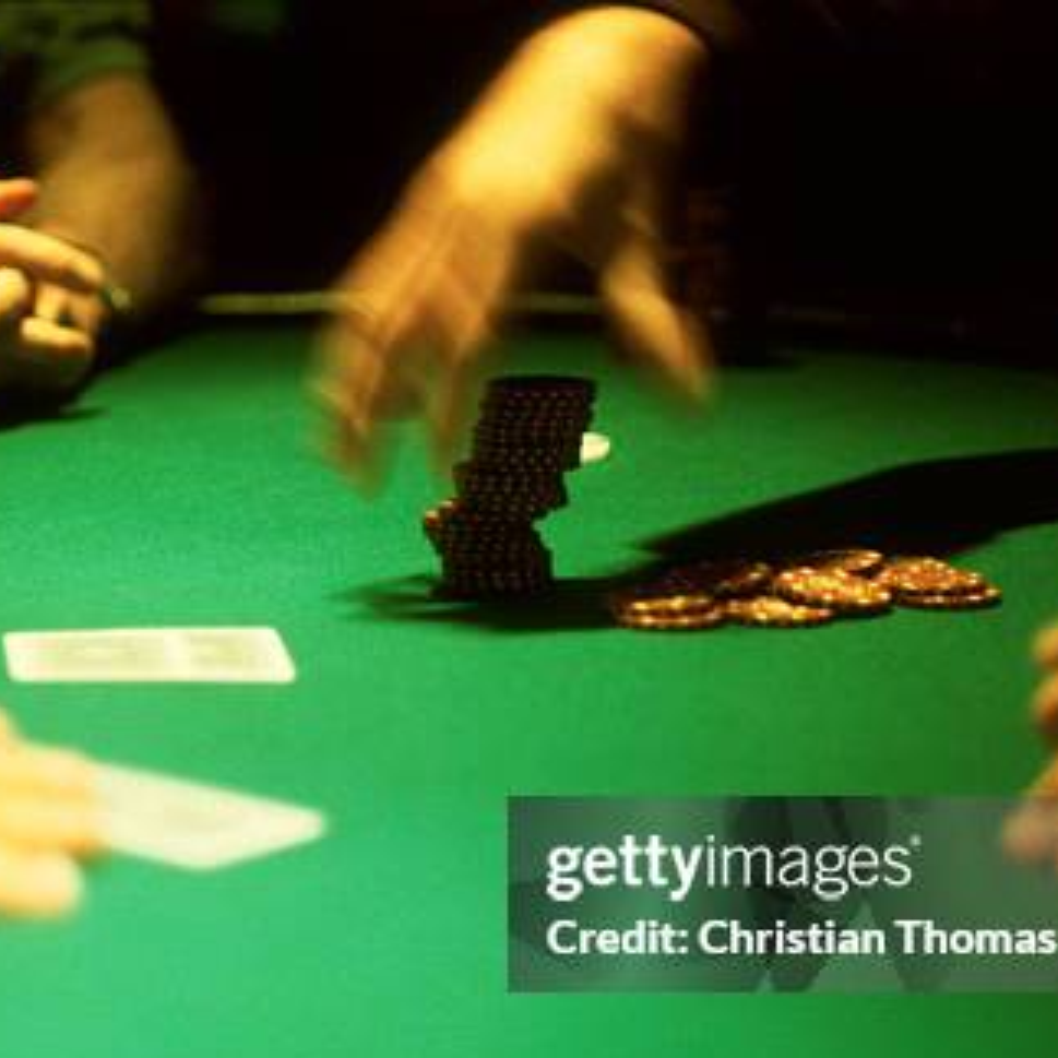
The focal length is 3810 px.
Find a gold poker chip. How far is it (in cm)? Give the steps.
Position in the image: (830, 591)
Edge pixels: (774, 581), (889, 601)
Size in the image = √((889 − 774)² + (601 − 581)²) = 117 px
Real size ≈ 3.7 cm
Depth = focal length × real size ÷ size in the image = 3810 × 3.7 ÷ 117 = 120.5 cm
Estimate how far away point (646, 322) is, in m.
1.21
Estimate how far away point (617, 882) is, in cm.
100.8
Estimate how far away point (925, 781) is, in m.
1.04
